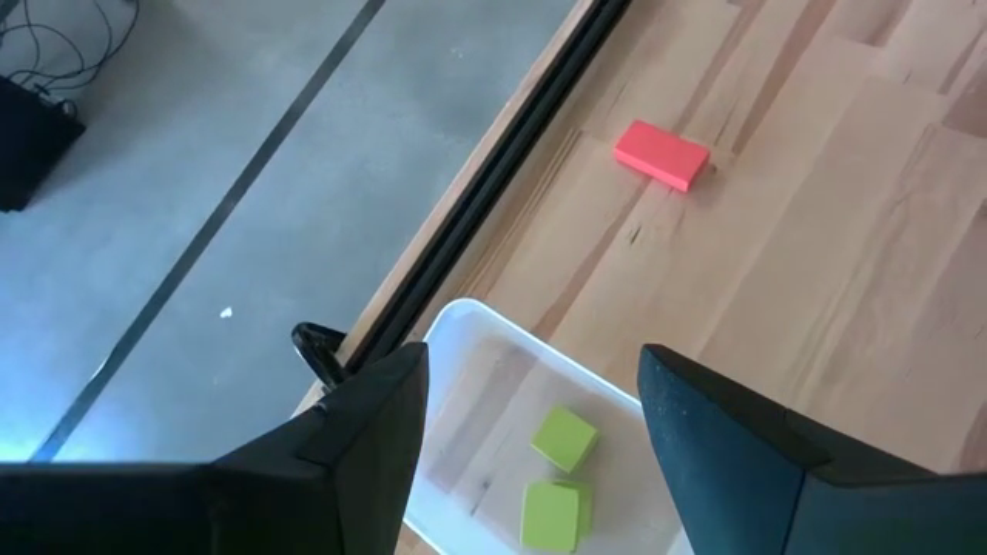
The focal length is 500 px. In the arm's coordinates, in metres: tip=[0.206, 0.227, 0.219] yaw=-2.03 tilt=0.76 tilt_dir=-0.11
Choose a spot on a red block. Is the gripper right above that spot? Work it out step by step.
Red block: pixel (653, 151)
Going straight down, the gripper lands at: (629, 431)
Gap right in the image ~ 0.036 m
Gap up in the image ~ 0.189 m
Image right, in the arm's axes = (cos(yaw), sin(yaw)) = (cos(-2.03), sin(-2.03)) = (-0.443, -0.896)
Image up, in the arm's axes = (-sin(yaw), cos(yaw)) = (0.896, -0.443)
Move = gap right * image right + gap up * image up = 0.036 * (-0.443, -0.896) + 0.189 * (0.896, -0.443) = (0.153, -0.116) m
Target = tip + move = (0.206, 0.227) + (0.153, -0.116) = (0.359, 0.111) m
Distance to move = sqrt(0.153**2 + (-0.116)**2) = 0.192 m
Lined up (within 0.02 m)? 0.192 >= 0.02, so no
